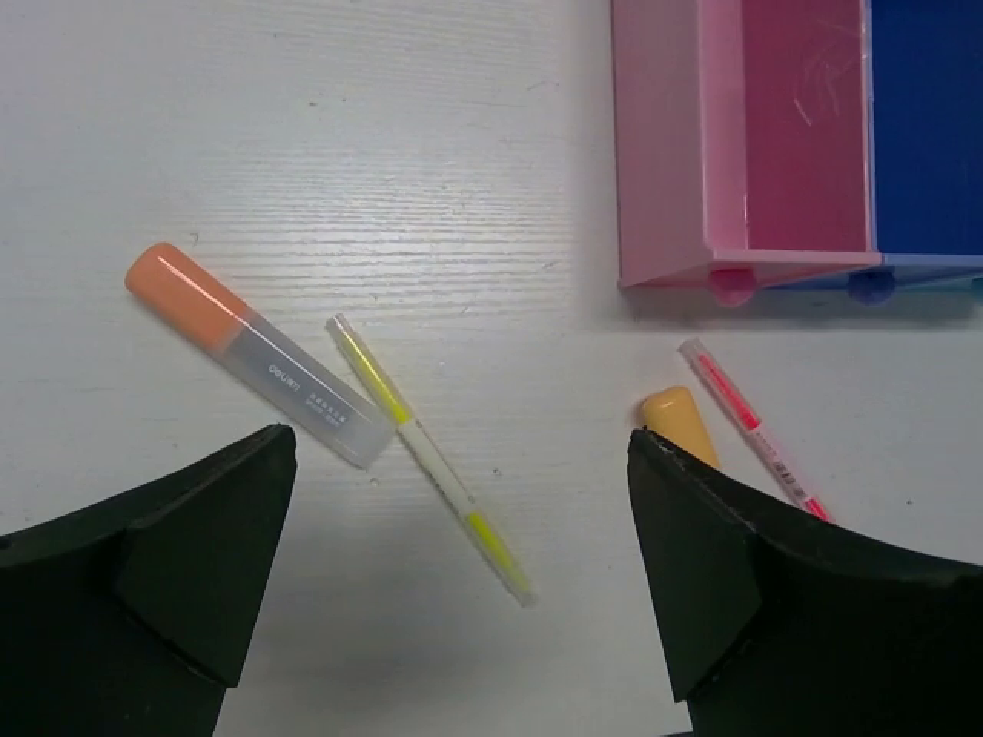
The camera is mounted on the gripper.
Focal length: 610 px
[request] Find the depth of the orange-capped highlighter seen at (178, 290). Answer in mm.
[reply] ~230 millimetres
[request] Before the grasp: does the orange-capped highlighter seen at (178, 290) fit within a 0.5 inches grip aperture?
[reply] No
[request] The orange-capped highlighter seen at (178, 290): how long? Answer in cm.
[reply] ~12.1 centimetres
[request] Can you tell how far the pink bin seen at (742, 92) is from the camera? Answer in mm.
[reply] ~294 millimetres
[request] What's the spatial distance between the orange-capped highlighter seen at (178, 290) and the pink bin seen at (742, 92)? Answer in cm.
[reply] ~27.4 centimetres
